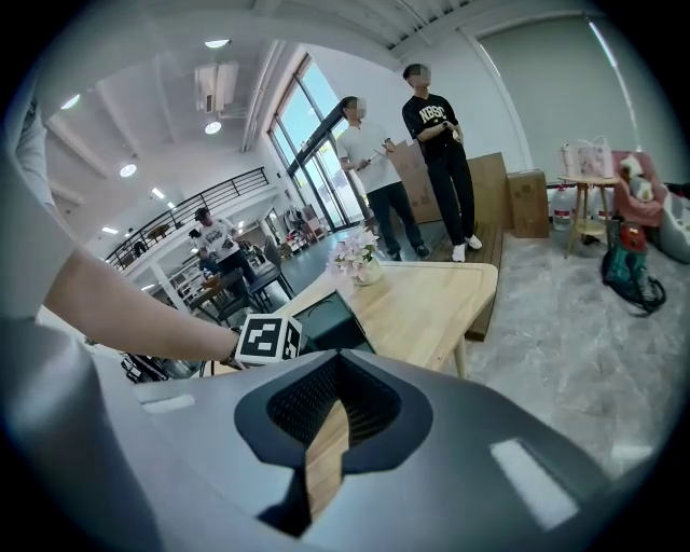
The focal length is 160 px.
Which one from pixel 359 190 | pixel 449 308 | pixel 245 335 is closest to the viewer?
pixel 245 335

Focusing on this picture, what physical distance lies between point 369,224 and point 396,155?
1.112 meters

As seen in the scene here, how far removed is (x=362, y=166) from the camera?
4.047 ft

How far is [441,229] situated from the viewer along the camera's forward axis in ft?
6.119

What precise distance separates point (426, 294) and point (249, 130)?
21.664 feet

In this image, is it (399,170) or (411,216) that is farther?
(399,170)

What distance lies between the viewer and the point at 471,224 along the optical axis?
4.039ft

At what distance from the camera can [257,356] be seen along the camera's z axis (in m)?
0.170

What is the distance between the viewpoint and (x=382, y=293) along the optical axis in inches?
19.05

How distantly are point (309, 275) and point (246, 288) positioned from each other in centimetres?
108.3

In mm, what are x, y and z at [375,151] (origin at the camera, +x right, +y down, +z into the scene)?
(280, -1036, 1200)

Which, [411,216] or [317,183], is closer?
[411,216]

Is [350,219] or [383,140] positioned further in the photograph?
[350,219]

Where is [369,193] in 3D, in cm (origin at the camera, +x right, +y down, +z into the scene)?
(24.0, -72.0, 139.6)

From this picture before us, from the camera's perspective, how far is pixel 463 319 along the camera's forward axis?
0.277m

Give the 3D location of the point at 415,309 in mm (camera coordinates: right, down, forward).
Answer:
(173, 90, 367)

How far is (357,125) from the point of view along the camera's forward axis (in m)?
1.169

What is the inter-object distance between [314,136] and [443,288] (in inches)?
173.80

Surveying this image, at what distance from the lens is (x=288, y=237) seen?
15.800ft

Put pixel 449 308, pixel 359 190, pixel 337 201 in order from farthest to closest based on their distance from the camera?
pixel 337 201
pixel 359 190
pixel 449 308

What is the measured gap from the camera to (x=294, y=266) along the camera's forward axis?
3.437m

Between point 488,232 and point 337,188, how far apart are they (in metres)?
3.431

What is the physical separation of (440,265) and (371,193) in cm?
115.5
